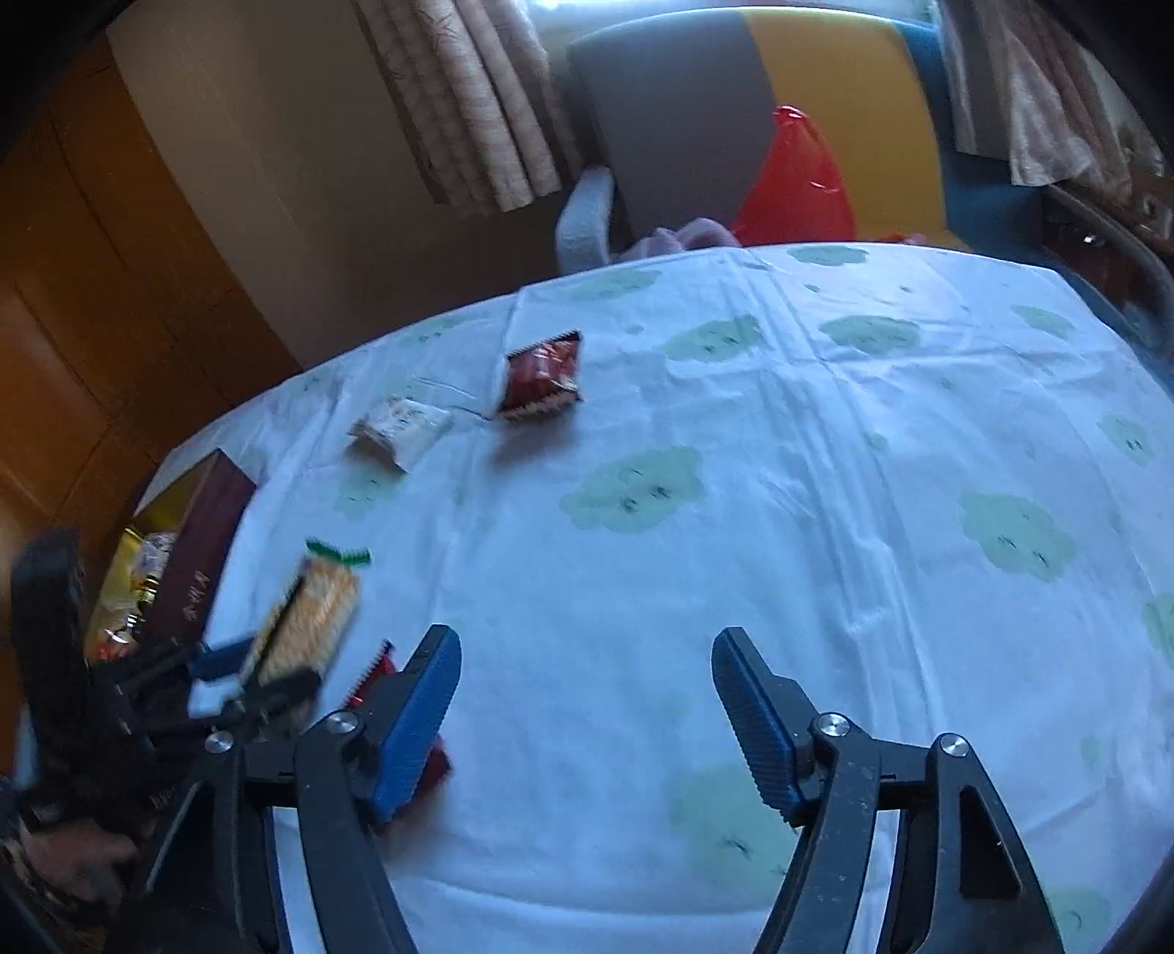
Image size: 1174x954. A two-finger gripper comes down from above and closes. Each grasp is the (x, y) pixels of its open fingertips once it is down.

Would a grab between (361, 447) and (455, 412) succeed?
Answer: No

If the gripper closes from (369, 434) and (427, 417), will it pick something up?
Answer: No

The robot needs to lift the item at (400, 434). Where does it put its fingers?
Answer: [[370, 458], [429, 398]]

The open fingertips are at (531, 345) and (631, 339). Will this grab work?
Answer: No

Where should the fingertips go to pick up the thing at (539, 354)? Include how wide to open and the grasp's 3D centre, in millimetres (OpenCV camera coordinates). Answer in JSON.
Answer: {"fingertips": [[486, 398], [618, 371]], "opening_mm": 87, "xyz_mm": [-21, -77, 267]}

